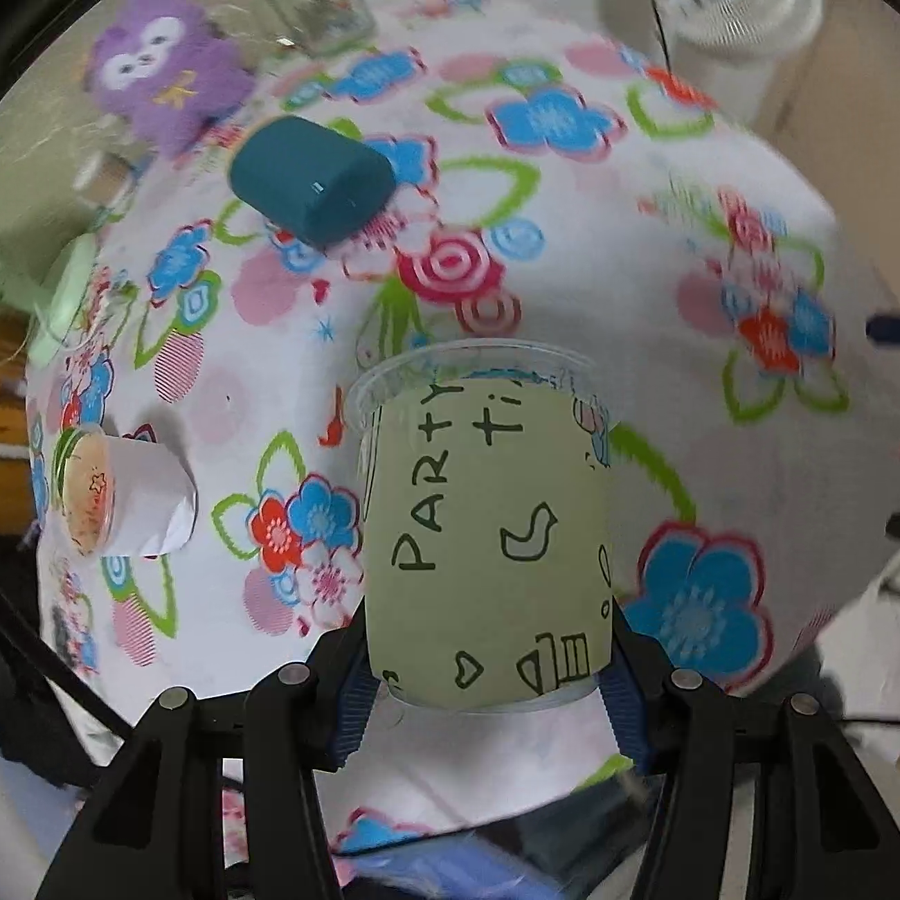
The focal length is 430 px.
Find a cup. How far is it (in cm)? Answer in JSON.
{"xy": [482, 457], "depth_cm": 8.0}
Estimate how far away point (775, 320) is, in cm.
16.7
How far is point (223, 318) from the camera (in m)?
0.219
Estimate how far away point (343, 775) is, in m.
0.193
